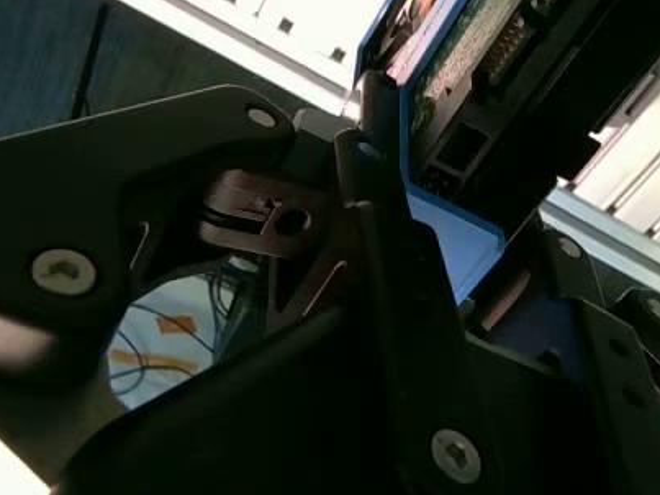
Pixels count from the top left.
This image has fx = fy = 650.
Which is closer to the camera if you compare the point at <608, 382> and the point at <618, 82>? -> The point at <608, 382>.
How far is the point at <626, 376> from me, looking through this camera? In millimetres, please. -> 91 millimetres.
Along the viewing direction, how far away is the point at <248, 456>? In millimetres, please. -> 66 millimetres.
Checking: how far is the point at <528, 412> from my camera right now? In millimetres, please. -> 85 millimetres.
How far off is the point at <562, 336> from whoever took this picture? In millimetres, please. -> 103 millimetres.
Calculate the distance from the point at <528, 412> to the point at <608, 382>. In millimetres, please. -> 13 millimetres.
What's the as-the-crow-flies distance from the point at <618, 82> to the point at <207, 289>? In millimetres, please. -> 1420 millimetres.
